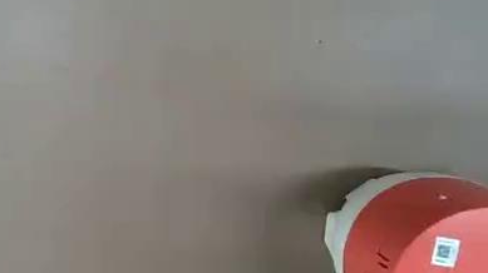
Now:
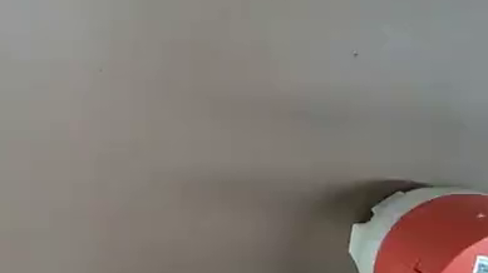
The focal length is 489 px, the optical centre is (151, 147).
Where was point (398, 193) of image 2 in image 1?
[371, 180]
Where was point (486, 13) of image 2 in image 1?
out of view
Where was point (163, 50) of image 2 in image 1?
[126, 46]
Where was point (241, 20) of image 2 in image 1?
[202, 13]
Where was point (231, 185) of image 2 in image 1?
[201, 179]
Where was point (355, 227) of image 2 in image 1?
[329, 216]
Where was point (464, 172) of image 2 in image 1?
[438, 156]
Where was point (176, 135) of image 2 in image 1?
[143, 130]
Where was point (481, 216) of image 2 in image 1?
[441, 197]
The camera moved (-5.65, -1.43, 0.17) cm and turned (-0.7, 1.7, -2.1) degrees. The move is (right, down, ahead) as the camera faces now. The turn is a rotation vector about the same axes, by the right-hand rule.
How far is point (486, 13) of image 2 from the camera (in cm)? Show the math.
Match in image 1: out of view, so can't triangulate
Depth by eye ≈ 56.6 cm
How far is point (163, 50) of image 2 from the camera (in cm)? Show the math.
Match in image 1: (126, 46)
Lens distortion: small
Corrected for the turn = (126, 46) rotated by (0.7, -1.7, 2.1) degrees = (115, 38)
Shift in x = 115 - 163 = -48 px
Pixels from centre = 115 - 151 = -36 px
Depth = (focal length * move right - pixels from centre * move ahead) / shift = (489 * (-5.65) - (-36) * 0.17) / (-48) = (-2762.85 - (-6.12)) / (-48) = -2756.73 / (-48) = 57.4 cm
